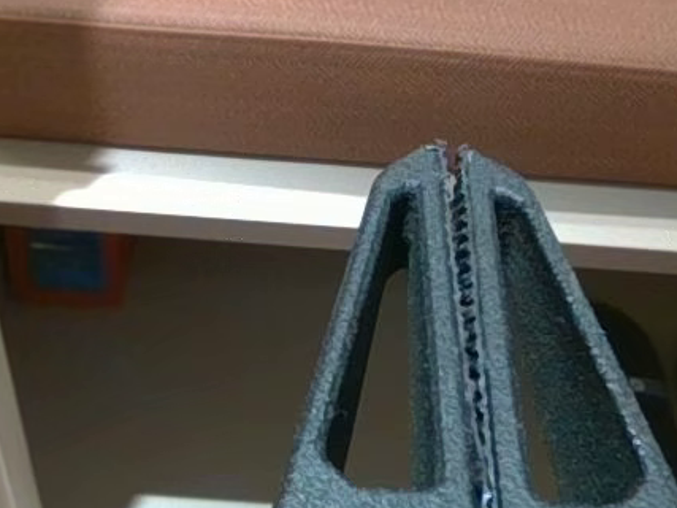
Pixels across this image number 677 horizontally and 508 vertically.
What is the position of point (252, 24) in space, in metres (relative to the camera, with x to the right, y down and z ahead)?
(-0.049, -0.130, 0.580)

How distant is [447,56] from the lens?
1.901ft

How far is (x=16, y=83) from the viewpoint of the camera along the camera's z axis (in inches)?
23.88

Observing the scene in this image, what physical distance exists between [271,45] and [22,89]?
0.154 metres

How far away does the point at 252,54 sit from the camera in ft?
1.920

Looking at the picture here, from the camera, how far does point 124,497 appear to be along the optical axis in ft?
2.857

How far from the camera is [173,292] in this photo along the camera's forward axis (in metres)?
1.031

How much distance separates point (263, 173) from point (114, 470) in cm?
38.4

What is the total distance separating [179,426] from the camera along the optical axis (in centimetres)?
92.3

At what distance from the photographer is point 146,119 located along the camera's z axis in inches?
24.33

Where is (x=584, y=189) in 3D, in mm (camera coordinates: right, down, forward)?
(150, -39, 626)

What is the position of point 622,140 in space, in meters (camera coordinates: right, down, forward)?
(0.169, -0.067, 0.607)

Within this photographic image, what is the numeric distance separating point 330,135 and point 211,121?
0.236 feet

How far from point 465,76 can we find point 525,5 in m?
0.063

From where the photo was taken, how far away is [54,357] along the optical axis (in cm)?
97.1

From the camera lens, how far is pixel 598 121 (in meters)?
0.600
